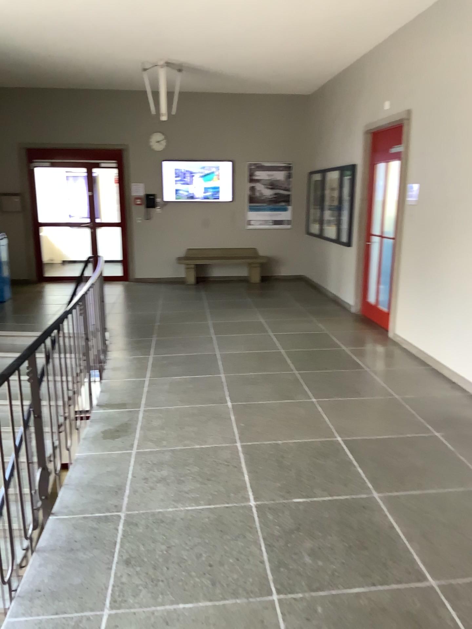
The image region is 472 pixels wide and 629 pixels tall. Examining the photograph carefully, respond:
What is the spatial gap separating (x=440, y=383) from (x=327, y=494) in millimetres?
2120

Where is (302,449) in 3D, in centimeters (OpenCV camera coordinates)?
(44, 92, 337)

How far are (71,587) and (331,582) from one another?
43.7 inches

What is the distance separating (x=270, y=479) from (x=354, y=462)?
560 mm

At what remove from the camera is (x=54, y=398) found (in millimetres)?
3002

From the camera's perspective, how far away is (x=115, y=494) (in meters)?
2.89

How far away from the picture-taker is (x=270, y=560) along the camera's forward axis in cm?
237

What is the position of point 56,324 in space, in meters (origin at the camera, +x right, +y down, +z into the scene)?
(-1.09, 0.10, 3.19)

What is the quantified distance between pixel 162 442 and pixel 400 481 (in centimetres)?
152

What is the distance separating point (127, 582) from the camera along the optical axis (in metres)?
2.23

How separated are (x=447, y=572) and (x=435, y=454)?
1.08 m

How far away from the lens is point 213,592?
86.1 inches

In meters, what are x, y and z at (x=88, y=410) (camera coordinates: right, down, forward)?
(-1.11, 0.78, 3.96)

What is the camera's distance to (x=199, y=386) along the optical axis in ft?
14.8

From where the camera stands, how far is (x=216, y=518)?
2668 millimetres

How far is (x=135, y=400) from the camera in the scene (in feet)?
13.8

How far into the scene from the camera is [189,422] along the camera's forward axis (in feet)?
12.4
